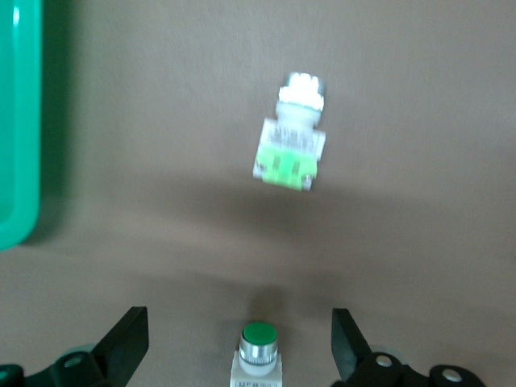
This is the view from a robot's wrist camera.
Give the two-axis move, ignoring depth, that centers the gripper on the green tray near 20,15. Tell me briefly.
Go 4.5 inches to the left and 6.1 inches up.
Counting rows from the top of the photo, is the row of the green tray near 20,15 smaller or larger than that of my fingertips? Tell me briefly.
The row number is smaller for the green tray near 20,15.
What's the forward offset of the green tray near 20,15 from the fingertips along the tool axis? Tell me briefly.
Around 0.4 inches to go.
